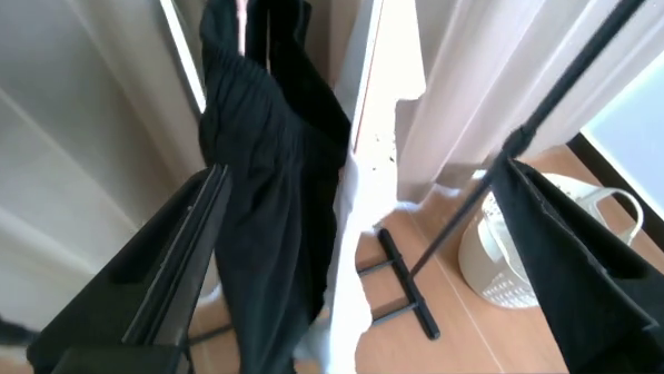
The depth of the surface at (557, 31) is 67.4 centimetres.
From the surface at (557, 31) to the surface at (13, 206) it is 94.4 centimetres.
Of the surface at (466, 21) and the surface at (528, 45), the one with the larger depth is the surface at (528, 45).
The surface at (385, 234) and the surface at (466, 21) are 84.1 centimetres apart.
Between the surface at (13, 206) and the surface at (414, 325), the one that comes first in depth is the surface at (13, 206).
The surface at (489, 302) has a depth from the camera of 119.6 centimetres.
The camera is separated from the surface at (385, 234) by 130.8 centimetres.
